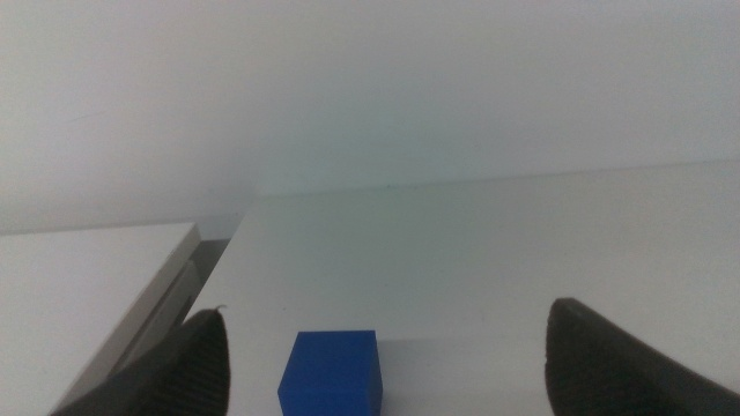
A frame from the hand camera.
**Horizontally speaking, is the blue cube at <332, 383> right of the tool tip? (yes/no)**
no

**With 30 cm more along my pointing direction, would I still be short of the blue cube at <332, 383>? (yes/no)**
no

